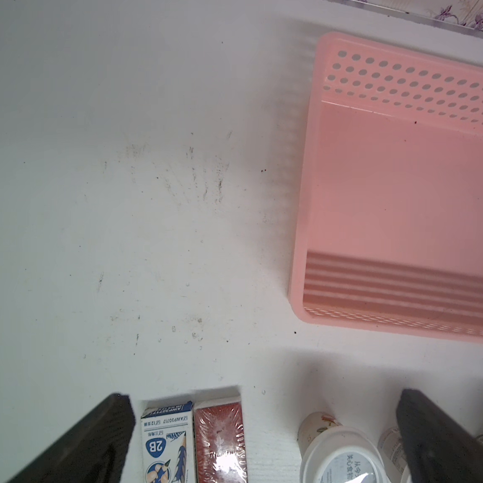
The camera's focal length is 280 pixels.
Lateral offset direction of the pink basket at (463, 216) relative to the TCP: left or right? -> Right, judging by the image.
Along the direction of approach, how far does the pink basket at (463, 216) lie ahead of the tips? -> 26.5 cm along the approach axis.
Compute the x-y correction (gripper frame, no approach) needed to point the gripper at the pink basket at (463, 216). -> Go 24.4 cm to the right and 4.0 cm down.
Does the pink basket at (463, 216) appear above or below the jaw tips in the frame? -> In the frame, the pink basket at (463, 216) is above the jaw tips.
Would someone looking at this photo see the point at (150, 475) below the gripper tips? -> Yes.
